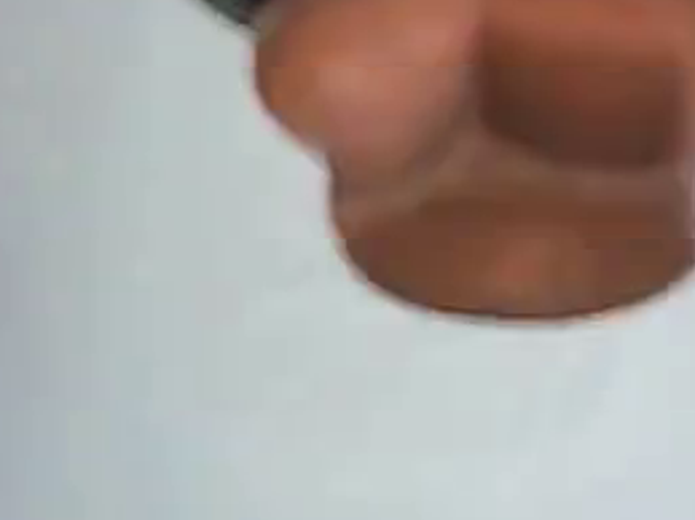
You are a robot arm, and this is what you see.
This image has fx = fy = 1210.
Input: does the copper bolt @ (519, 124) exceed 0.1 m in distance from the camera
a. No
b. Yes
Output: a. No
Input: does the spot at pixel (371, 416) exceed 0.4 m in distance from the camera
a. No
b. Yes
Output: a. No
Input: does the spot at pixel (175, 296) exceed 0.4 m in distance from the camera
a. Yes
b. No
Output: b. No
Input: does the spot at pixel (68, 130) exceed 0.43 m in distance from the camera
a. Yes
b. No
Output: b. No
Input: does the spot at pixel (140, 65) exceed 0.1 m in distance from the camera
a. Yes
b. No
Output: a. Yes
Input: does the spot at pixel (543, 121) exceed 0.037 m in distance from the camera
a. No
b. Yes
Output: b. Yes
